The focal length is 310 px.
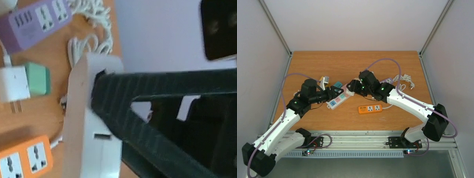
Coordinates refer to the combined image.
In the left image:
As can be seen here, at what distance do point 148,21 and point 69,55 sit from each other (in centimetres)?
32.5

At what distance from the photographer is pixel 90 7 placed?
1.924ft

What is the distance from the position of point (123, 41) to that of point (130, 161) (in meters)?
0.653

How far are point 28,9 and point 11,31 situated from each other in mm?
51

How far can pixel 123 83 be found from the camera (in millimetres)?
124

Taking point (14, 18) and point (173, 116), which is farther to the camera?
point (14, 18)

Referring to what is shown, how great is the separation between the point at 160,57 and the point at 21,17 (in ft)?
1.473

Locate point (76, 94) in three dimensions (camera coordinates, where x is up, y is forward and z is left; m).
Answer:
(-0.003, 0.137, 0.019)

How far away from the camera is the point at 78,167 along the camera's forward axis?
12.4 centimetres

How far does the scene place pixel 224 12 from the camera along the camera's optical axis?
0.192 metres

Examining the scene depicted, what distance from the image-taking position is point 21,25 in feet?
1.293

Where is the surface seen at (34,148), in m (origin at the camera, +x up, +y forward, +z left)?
(-0.075, 0.375, 0.106)

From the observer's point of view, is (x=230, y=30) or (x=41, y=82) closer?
(x=230, y=30)

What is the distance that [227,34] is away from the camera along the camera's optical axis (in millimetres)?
190

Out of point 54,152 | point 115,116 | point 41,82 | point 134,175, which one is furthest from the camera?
point 134,175

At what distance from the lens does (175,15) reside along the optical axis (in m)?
0.776

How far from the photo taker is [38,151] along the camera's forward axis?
381mm
